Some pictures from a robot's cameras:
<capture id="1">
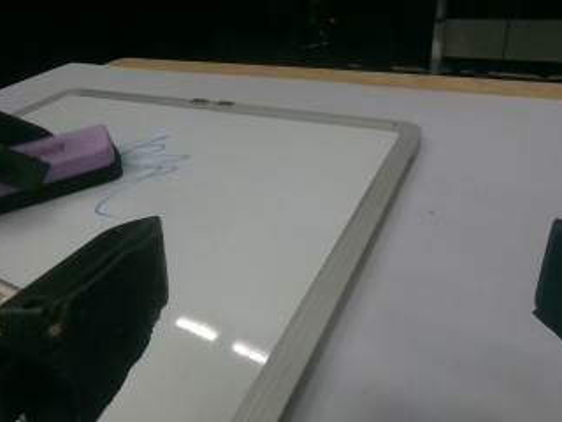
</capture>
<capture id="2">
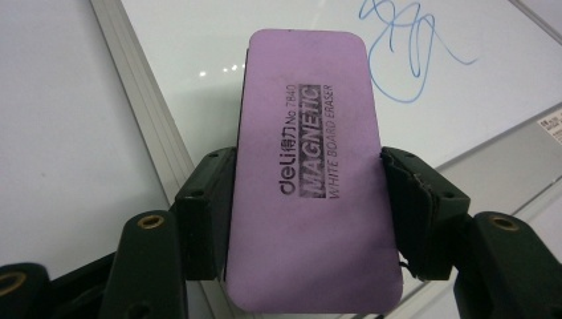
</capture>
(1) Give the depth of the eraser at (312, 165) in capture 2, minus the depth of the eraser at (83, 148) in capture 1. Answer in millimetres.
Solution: -201 millimetres
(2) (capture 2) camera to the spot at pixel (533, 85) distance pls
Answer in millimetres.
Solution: 266 millimetres
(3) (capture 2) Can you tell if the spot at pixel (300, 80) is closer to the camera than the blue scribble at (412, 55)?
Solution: Yes
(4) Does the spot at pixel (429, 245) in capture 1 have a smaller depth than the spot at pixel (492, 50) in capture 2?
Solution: Yes
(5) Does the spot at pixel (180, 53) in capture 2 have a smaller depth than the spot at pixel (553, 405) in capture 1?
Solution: No
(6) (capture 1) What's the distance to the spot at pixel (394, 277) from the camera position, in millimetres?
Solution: 197 millimetres
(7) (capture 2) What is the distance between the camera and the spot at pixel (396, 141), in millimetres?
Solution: 189 millimetres
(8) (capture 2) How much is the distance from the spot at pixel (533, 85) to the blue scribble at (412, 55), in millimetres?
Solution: 128 millimetres
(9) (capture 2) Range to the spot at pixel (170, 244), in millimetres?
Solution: 61 millimetres
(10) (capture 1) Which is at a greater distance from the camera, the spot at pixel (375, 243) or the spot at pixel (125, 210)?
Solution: The spot at pixel (125, 210)
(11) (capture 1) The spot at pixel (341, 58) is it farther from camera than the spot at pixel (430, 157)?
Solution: Yes
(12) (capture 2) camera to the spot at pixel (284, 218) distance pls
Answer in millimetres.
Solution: 87 millimetres
